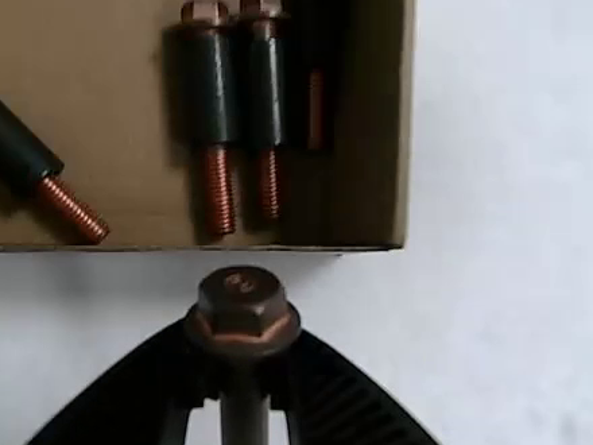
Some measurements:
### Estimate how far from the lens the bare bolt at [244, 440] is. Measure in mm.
Its depth is about 128 mm.

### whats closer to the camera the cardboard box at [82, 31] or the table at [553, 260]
The cardboard box is nearer.

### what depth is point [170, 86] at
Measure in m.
Roughly 0.216 m.

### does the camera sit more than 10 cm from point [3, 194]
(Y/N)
Y

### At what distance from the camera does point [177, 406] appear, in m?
About 0.107 m from the camera.

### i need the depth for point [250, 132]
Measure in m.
About 0.210 m from the camera.

